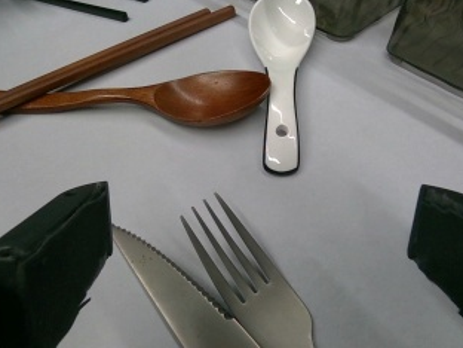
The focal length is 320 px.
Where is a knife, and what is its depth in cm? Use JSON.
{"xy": [204, 327], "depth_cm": 11.5}
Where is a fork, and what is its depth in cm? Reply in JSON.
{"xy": [269, 310], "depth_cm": 11.8}
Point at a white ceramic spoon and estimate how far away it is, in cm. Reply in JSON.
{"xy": [282, 21], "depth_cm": 20.9}
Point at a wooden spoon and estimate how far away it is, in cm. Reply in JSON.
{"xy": [208, 98], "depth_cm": 17.2}
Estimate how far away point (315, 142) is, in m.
0.164
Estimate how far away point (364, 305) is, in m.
0.117
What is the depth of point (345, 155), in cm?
15.7
